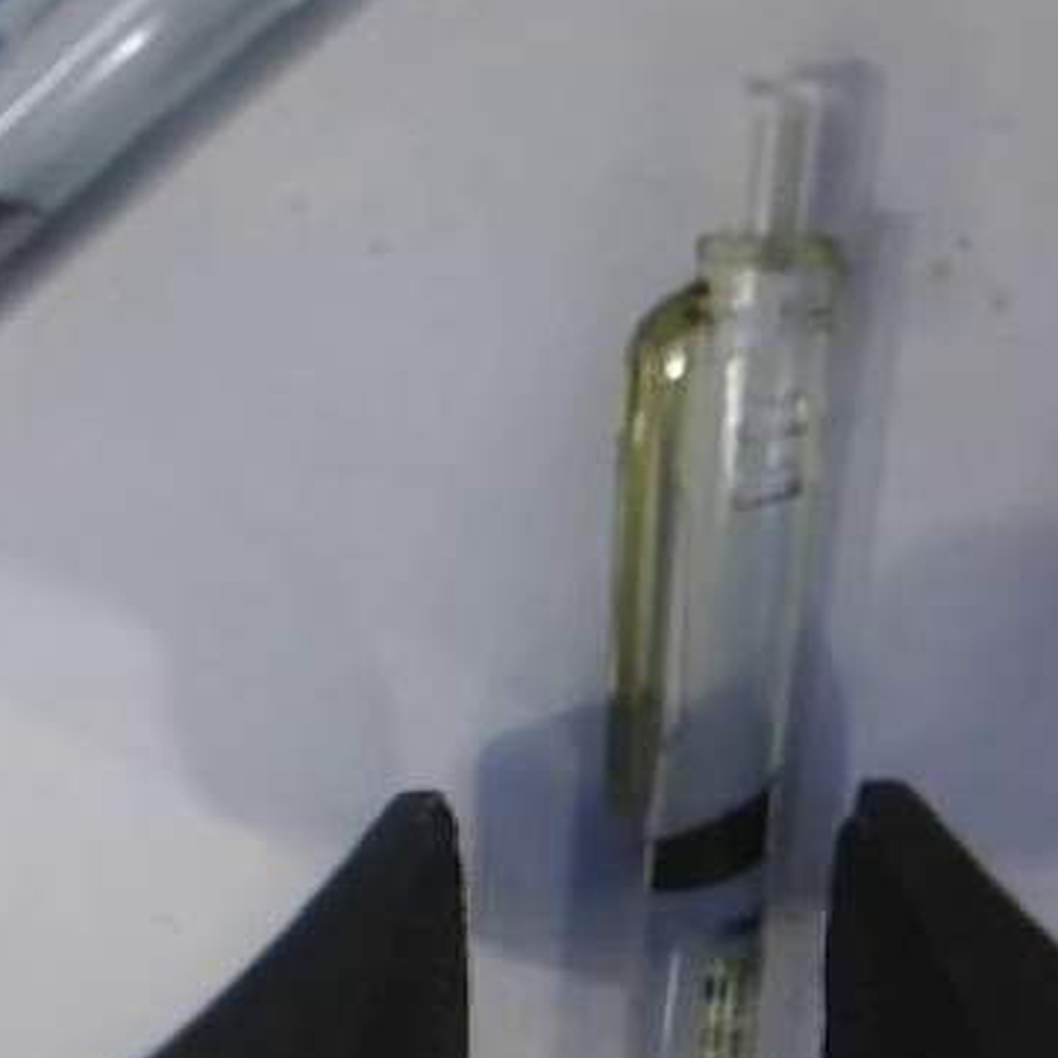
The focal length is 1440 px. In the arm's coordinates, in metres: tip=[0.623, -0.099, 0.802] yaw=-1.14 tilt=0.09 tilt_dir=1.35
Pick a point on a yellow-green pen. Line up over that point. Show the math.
Yellow-green pen: at (718, 759)
Where the gripper would land: (634, 828)
Error right in the image ≈ 0.007 m
Error up in the image ≈ 0.010 m
Image right, in the arm's axes = (cos(yaw), sin(yaw)) = (cos(-1.14), sin(-1.14)) = (0.418, -0.909)
Image up, in the arm's axes = (-sin(yaw), cos(yaw)) = (0.909, 0.418)
Move = error right × image right + error up × image up = 0.007 × (0.418, -0.909) + 0.010 × (0.909, 0.418) = (0.012, -0.002) m
Goal = tip + move = (0.623, -0.099) + (0.012, -0.002) = (0.635, -0.101) m
Length of the move = √(0.012² + (-0.002)²) = 0.012 m
Lined up before moving (within 0.02 m)? 0.012 < 0.02, so yes
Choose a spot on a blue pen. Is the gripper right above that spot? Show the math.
Blue pen: at (57, 39)
Where the gripper would land: (634, 828)
Error right in the image ≈ -0.041 m
Error up in the image ≈ 0.063 m
Image right, in the arm's axes = (cos(yaw), sin(yaw)) = (cos(-1.14), sin(-1.14)) = (0.418, -0.909)
Image up, in the arm's axes = (-sin(yaw), cos(yaw)) = (0.909, 0.418)
Move = error right × image right + error up × image up = -0.041 × (0.418, -0.909) + 0.063 × (0.909, 0.418) = (0.040, 0.064) m
Goal = tip + move = (0.623, -0.099) + (0.040, 0.064) = (0.663, -0.035) m
Length of the move = √(0.040² + 0.064²) = 0.075 m
Lined up (within 0.02 m)? 0.075 ≥ 0.02, so no
